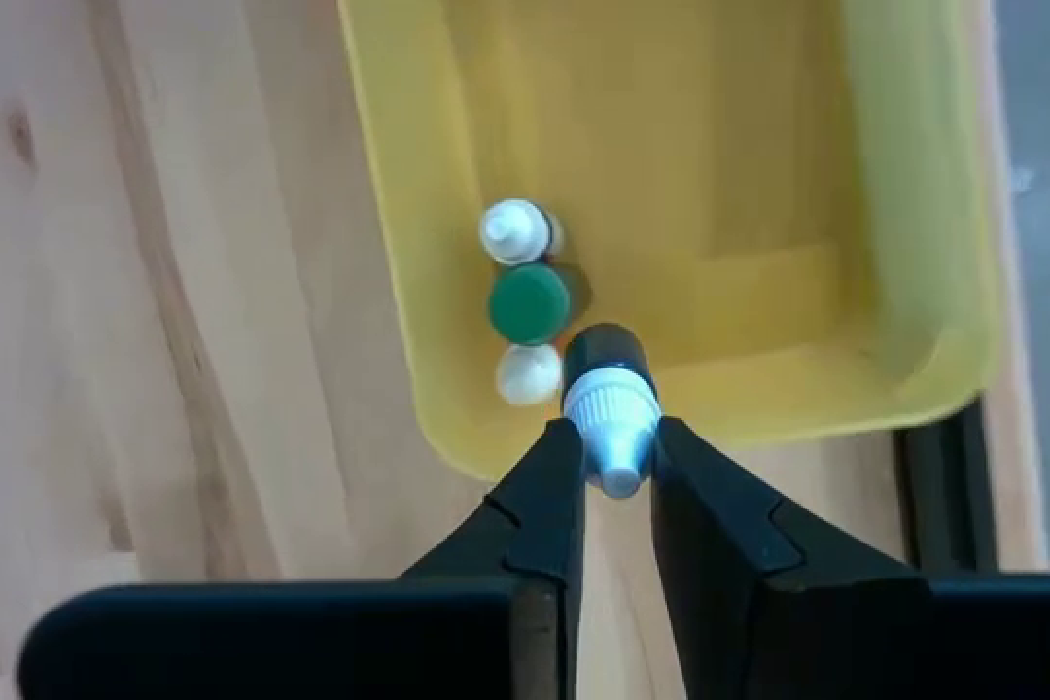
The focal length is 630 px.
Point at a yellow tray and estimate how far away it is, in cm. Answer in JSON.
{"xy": [741, 139], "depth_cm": 19.4}
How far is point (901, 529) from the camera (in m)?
0.203
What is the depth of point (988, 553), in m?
0.185
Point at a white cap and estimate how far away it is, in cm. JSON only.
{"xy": [522, 236], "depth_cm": 16.2}
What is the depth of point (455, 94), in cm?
20.2
